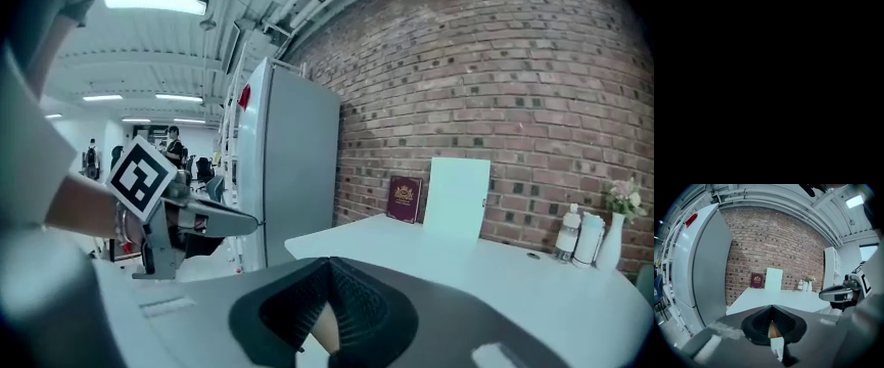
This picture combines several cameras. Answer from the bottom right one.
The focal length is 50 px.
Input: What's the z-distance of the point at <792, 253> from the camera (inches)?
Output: Around 34.2 in.
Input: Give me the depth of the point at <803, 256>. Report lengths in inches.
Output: Around 36.3 in.
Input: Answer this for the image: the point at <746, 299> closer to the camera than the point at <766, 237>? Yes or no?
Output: Yes.
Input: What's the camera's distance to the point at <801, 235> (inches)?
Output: Around 34.9 in.
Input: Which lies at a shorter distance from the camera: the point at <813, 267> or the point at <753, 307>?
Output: The point at <753, 307>.
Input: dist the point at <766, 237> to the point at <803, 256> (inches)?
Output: Around 30.4 in.
